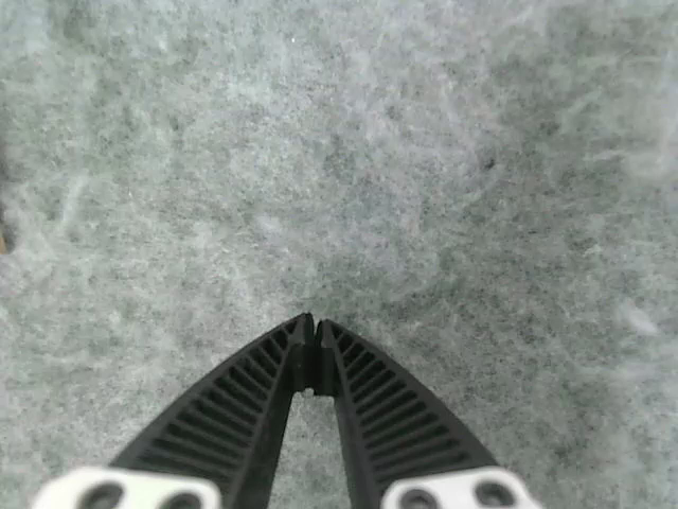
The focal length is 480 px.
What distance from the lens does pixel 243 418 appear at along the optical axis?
0.305 feet

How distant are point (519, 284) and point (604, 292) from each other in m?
0.023

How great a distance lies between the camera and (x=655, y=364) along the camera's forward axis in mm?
132

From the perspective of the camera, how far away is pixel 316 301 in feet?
0.443

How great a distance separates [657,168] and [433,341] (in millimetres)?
80

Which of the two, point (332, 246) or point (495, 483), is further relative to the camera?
point (332, 246)

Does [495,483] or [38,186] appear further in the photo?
[38,186]

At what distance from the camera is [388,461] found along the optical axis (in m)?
0.082

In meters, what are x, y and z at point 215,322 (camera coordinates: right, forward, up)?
(-0.033, 0.136, -0.021)

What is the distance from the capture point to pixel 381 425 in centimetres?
9.0

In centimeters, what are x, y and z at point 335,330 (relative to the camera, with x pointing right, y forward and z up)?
(0.1, 12.1, -2.1)

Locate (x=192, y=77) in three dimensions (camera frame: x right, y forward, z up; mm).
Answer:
(-42, 142, 50)

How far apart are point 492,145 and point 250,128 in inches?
2.75

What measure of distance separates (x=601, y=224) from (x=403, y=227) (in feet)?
0.181

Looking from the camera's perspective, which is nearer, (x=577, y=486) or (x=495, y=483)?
(x=495, y=483)

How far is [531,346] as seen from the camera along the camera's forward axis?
0.434 ft

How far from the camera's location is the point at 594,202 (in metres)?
0.136

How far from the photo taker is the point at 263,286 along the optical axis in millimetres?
136

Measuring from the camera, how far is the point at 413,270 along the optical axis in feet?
0.442

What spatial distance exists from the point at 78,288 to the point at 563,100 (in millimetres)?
148

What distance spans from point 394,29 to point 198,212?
79 mm
